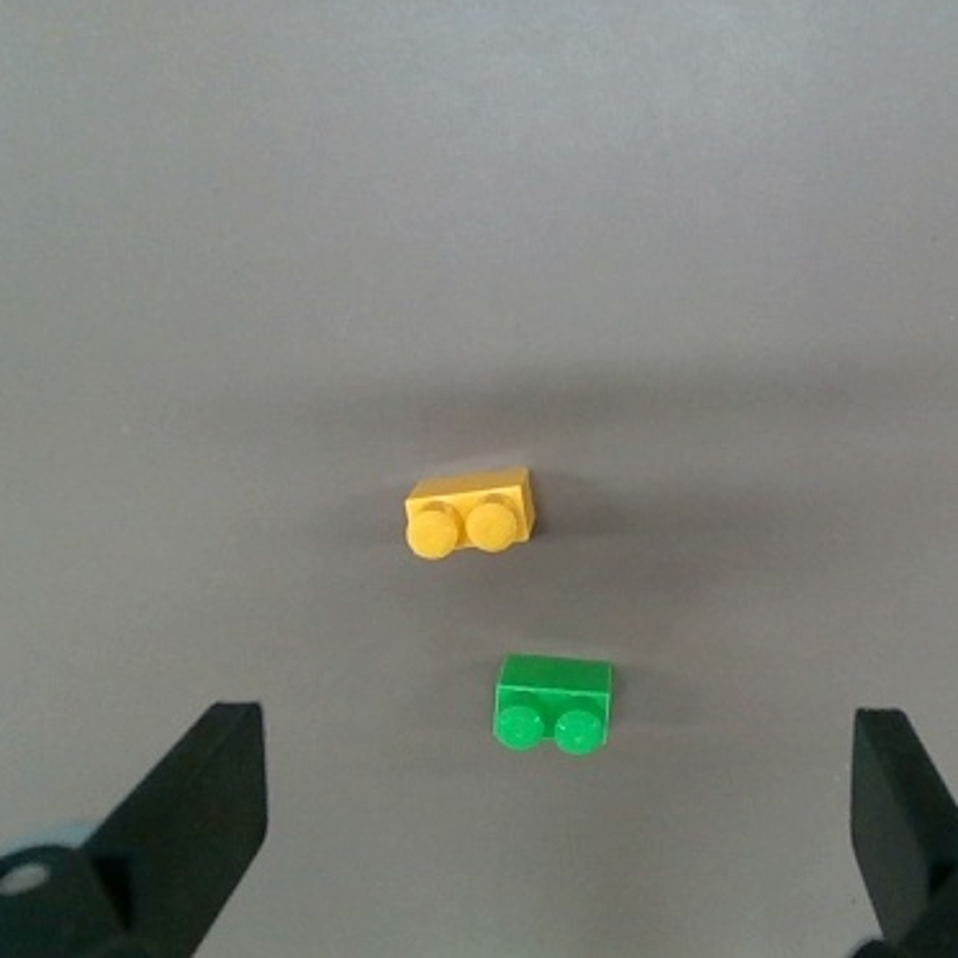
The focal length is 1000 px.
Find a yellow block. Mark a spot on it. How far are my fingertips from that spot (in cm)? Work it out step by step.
Where the fingertips would meet: at (564, 729), depth ≈ 16.4 cm
Yellow block: at (455, 509), depth ≈ 52.4 cm
Ahead = object depth − fingertip depth = 52.4 − 16.4 = 36.0 cm
Right of the fingertips ≈ -8.0 cm
Down from the fingertips ≈ 2.0 cm
Straight-line distance = √(ahead² + right² + down²) = √(36.0² + (-8.0)² + 2.0²) = 36.9 cm
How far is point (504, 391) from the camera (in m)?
0.551
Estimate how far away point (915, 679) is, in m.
0.583
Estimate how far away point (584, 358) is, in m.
0.547
